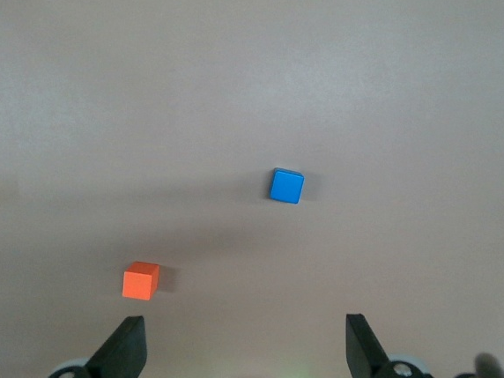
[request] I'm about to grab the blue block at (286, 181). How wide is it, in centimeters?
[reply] About 5.1 cm, judging by the image.
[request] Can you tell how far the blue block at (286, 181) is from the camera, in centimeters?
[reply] 57.9 cm, roughly.
